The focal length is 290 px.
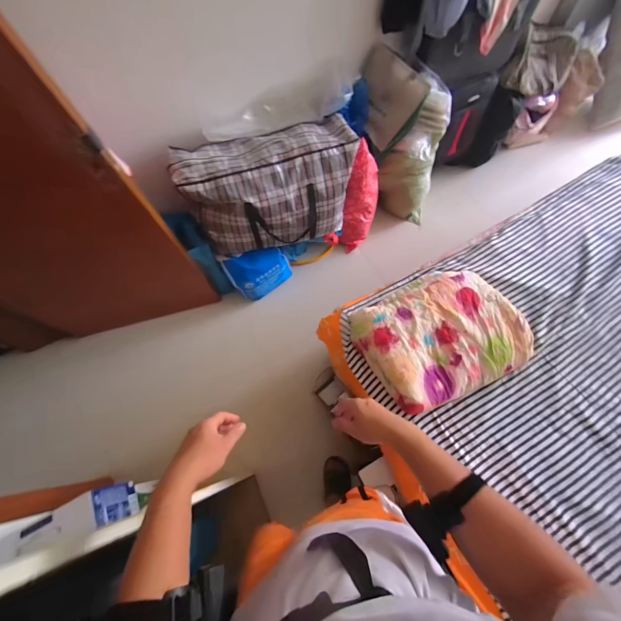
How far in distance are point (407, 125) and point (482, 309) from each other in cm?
90.4

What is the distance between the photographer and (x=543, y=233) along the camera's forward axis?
106.0cm

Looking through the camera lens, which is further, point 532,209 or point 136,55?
point 532,209

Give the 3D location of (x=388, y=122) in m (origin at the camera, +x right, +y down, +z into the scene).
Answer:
(0.342, -0.825, 1.257)

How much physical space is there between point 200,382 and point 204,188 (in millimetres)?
1058

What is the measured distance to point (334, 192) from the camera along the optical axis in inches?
46.75

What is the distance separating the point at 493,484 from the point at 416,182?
1.404 m

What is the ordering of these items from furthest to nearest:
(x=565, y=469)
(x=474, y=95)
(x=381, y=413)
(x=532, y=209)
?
(x=474, y=95) → (x=532, y=209) → (x=565, y=469) → (x=381, y=413)

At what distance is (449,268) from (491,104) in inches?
41.12

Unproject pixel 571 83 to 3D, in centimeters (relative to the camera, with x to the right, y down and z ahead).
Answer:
(141.9, -123.5, 155.4)

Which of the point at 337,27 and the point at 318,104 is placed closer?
the point at 337,27

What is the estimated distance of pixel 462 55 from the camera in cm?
120.3

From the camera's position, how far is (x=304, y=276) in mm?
1628

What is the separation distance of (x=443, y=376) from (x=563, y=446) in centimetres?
39.3

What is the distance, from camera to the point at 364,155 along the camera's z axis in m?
1.198

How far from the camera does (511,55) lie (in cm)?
129.5

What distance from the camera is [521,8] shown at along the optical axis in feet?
3.661

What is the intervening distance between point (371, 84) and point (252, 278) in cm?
100.0

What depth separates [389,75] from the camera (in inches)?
46.27

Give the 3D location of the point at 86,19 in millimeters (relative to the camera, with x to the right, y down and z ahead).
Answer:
(-588, -765, 752)

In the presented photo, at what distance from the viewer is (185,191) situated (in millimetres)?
1013

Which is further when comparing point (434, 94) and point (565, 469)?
point (434, 94)

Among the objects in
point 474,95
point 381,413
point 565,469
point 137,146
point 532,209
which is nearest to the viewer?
point 381,413
